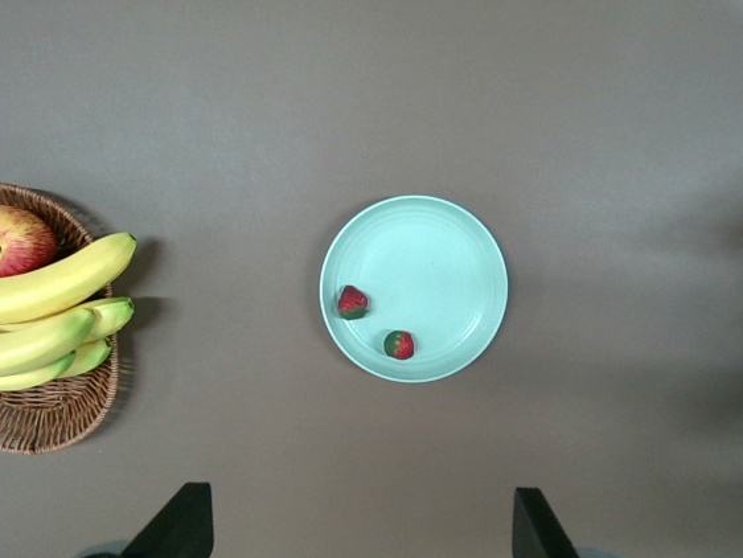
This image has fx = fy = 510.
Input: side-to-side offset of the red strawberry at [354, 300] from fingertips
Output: 1.3 inches left to line up with the red strawberry at [354, 300].
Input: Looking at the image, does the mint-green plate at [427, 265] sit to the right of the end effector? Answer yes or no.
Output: yes
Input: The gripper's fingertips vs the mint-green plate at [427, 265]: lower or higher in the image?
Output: The gripper's fingertips are lower in the image.
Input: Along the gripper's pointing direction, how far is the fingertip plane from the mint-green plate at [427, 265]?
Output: 15.8 inches.
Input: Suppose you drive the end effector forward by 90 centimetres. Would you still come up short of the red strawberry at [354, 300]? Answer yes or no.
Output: no
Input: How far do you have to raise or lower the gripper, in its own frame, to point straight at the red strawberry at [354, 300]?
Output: In the tool frame, the vertical correction needed to align with the red strawberry at [354, 300] is 2.1 inches up.
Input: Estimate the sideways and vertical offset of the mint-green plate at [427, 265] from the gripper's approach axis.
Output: The in-plane displacement from the gripper axis to the mint-green plate at [427, 265] amounts to 1.7 inches right and 3.5 inches up.
